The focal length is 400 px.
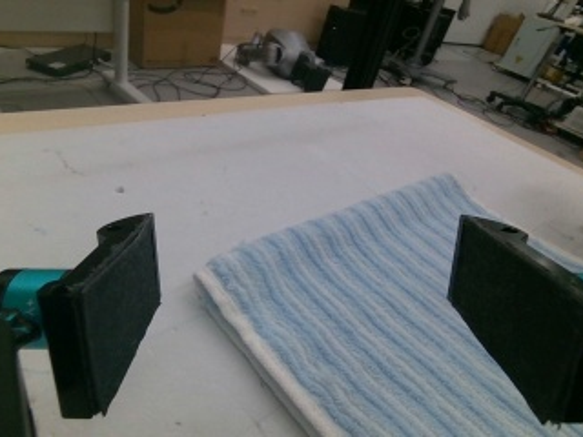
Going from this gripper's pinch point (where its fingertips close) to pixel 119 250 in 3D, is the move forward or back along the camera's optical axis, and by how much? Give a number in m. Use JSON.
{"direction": "back", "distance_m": 0.036}

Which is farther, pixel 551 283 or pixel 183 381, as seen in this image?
pixel 183 381

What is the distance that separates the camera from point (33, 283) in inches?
2.84

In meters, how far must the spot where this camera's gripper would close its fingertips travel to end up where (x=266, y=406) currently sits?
0.090

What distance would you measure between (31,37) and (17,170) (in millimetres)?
2234

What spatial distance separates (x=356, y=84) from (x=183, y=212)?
135.0 centimetres

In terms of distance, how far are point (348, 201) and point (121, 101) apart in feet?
5.764

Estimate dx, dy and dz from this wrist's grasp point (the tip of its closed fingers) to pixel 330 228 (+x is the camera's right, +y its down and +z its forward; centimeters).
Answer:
(2.4, -0.1, 15.8)

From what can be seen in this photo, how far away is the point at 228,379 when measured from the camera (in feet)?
0.561

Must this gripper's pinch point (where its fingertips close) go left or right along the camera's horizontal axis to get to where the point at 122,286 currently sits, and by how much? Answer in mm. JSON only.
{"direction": "left", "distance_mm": 36}

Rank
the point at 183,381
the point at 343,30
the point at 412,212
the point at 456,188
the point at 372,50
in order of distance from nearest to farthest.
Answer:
the point at 183,381 < the point at 412,212 < the point at 456,188 < the point at 372,50 < the point at 343,30

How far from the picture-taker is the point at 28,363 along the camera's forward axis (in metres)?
0.153

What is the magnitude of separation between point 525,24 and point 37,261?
4.454 metres

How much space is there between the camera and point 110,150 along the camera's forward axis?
291mm

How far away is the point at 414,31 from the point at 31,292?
3664mm

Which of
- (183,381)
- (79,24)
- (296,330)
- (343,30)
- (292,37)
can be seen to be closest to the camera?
(183,381)

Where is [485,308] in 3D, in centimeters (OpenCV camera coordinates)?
(4.2, 2.0, 8.9)

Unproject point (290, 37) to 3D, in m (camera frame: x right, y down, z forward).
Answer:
(-0.009, -1.110, 2.418)

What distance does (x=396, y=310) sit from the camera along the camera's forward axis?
0.768 feet

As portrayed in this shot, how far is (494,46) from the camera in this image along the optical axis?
426.5 centimetres

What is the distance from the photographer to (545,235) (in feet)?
1.177

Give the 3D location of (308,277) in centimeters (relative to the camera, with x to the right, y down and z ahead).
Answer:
(1.0, 3.5, 23.6)

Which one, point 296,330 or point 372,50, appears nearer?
point 296,330

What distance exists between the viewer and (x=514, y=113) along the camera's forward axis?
320.1cm

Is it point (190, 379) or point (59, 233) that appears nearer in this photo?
point (190, 379)

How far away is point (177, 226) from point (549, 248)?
29.9 centimetres

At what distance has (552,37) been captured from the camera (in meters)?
3.471
